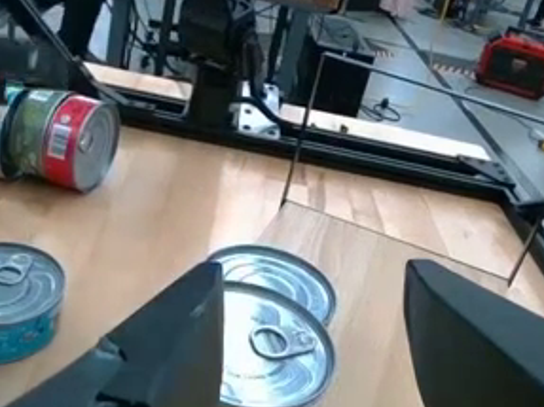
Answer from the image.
Estimate the distance that separates the surface at (467, 275) and the surface at (366, 173). Use centimetres. Leave out the unit. -> 21.4
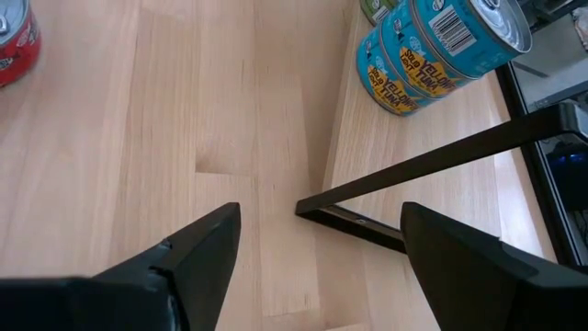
Estimate the distance that separates the surface at (304, 216) and the surface at (530, 209). Use centimetres. Leave out the unit. -> 37.1
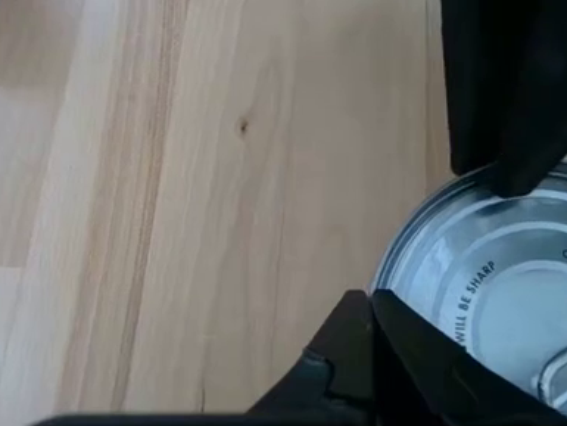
Estimate the distance that separates the surface at (256, 89) and the surface at (522, 103). Use centimetres. Leave out the unit. -> 11.1
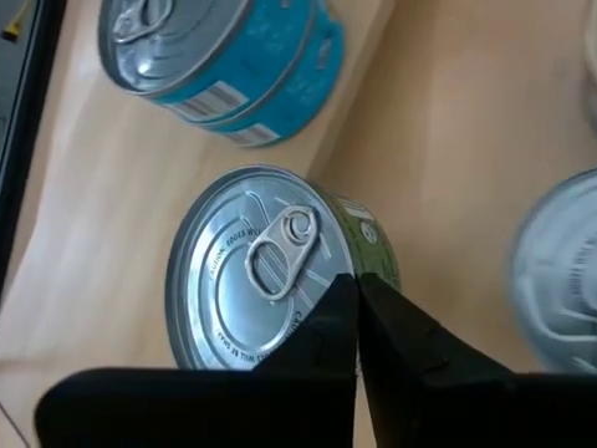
Estimate the distance that separates the surface at (14, 49) and the surface at (194, 80). Use centimetres. Leave out the unit. -> 283.0
